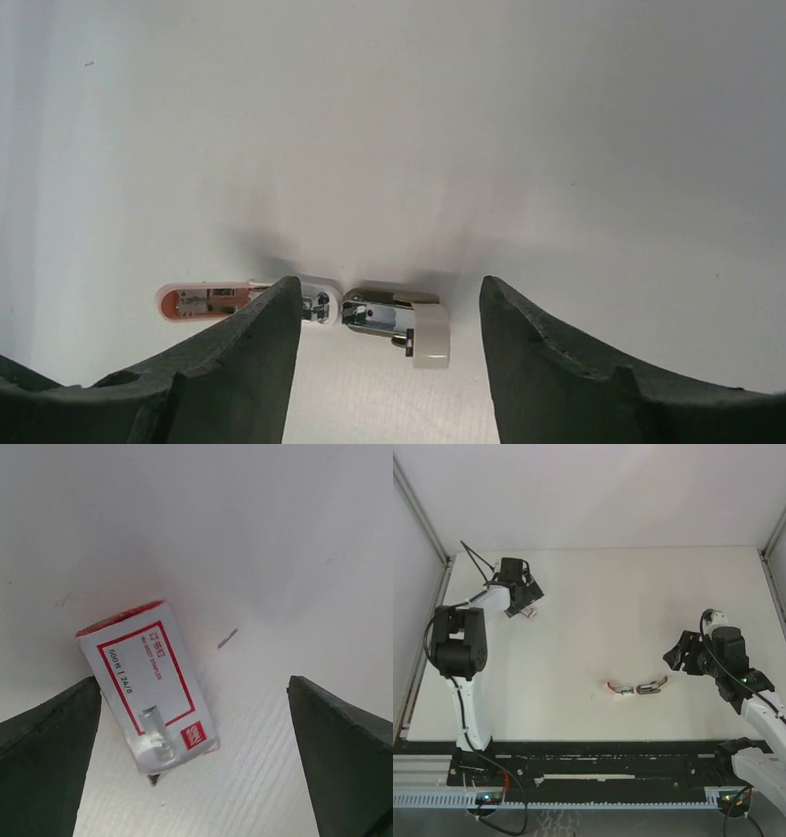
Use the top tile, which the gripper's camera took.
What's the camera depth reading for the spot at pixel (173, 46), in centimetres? 38.0 cm
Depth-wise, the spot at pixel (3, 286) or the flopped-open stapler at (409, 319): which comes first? The flopped-open stapler at (409, 319)
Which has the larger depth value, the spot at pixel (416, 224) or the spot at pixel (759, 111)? The spot at pixel (416, 224)
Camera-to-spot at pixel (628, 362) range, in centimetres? 8.2 cm
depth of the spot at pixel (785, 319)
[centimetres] 19.6 cm
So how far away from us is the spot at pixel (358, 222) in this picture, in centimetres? 29.4 cm
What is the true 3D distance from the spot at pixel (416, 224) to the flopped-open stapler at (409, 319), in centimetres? 5.6 cm
